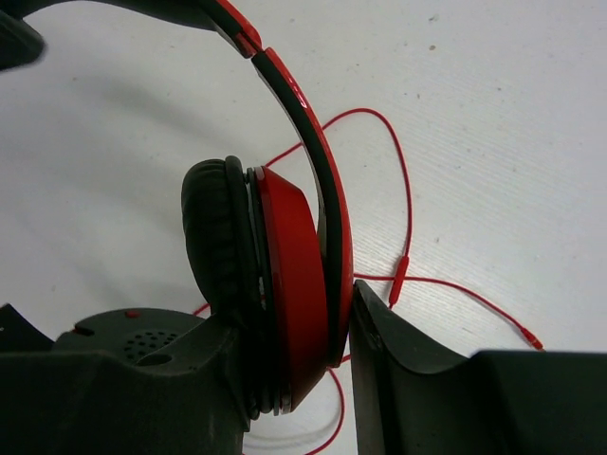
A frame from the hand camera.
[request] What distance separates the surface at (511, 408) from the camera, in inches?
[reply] Roughly 1.4 in
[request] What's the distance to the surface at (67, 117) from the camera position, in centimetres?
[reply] Roughly 33.3 cm
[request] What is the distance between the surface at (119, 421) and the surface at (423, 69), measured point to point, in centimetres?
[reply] Roughly 35.8 cm
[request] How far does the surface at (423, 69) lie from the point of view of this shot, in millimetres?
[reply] Roughly 333 mm
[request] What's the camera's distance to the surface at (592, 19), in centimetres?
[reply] Roughly 33.4 cm
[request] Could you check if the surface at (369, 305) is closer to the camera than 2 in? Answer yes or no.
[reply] No
